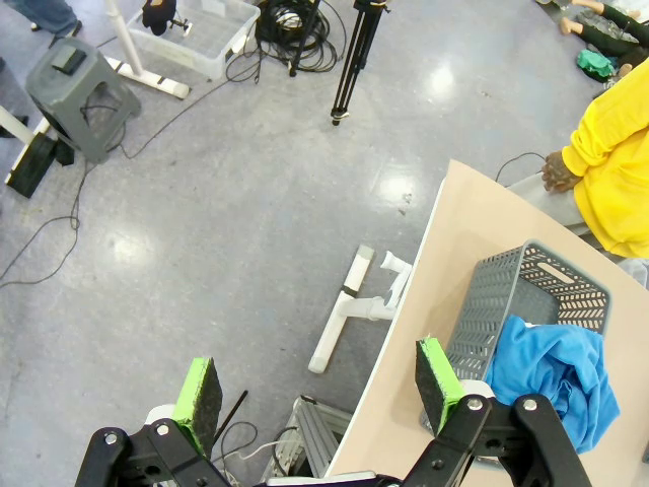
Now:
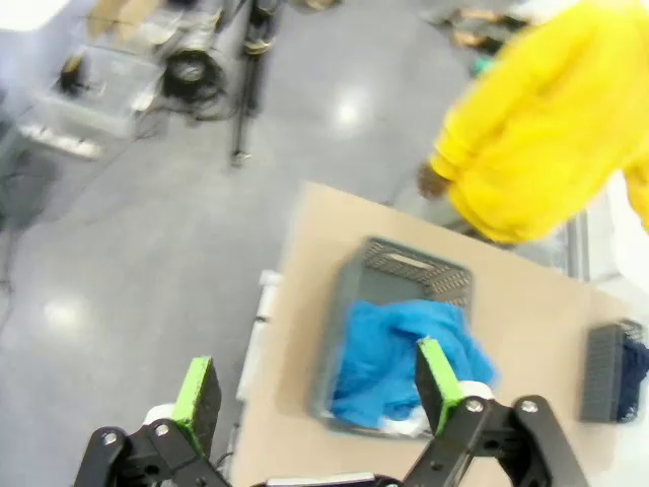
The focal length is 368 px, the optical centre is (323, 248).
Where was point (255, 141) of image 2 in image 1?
[355, 99]
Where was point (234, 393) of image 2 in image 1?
[307, 363]
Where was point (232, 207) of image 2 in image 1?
[327, 165]
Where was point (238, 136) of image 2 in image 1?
[340, 91]
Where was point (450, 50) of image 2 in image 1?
[556, 33]
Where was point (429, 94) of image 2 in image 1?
[534, 76]
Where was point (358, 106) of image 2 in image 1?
[461, 76]
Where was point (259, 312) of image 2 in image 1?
[346, 282]
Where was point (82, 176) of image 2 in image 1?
[165, 114]
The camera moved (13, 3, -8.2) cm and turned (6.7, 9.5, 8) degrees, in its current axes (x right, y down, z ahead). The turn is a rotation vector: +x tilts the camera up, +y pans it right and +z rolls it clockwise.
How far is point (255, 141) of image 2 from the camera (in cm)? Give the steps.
Match in image 1: (355, 99)
Lens distortion: too large to triangulate
Depth: about 167.6 cm
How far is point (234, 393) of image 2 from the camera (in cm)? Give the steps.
Match in image 1: (307, 363)
Lens distortion: too large to triangulate
Depth: about 134.6 cm
